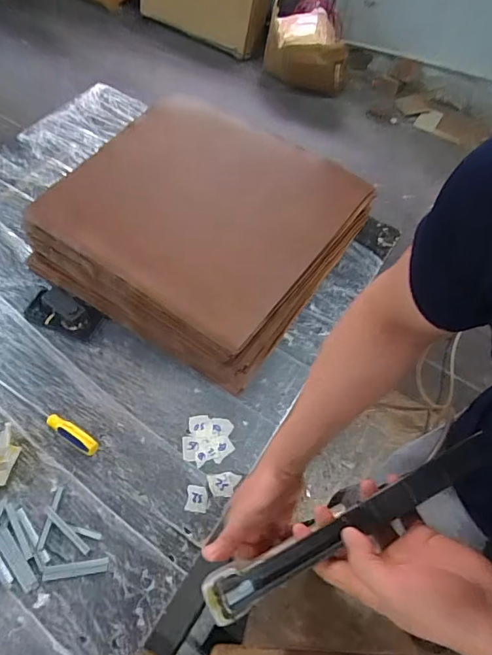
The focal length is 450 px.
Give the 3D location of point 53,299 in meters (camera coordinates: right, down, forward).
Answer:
(-0.424, -0.063, 0.984)

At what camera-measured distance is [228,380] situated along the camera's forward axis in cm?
92.4

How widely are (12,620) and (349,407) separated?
0.65m

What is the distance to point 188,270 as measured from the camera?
104.4cm

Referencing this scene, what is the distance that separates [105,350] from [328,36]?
217.5cm

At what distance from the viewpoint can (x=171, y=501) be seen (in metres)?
0.82

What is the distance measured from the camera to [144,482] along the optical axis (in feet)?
2.73

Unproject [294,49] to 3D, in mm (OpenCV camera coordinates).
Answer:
(241, -1379, 2210)

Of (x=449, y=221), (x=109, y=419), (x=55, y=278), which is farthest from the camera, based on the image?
(x=55, y=278)

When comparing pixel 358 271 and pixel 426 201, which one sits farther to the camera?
pixel 426 201

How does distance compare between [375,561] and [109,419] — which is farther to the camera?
[109,419]

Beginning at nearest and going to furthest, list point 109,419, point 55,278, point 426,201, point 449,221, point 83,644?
point 449,221
point 83,644
point 109,419
point 55,278
point 426,201

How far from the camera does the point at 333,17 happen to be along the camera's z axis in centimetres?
230.7

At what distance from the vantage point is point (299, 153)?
111.3 centimetres

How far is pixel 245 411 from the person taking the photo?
2.986 ft

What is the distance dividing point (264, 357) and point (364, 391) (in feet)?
1.49

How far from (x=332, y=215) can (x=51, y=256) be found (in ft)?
2.19

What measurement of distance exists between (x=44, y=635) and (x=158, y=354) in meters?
0.52

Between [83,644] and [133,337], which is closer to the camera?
[83,644]

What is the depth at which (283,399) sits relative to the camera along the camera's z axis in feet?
3.05

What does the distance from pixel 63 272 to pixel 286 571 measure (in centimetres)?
81.8

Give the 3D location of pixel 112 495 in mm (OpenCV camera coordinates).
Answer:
(-244, 307, 813)

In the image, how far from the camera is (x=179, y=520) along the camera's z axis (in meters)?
0.80
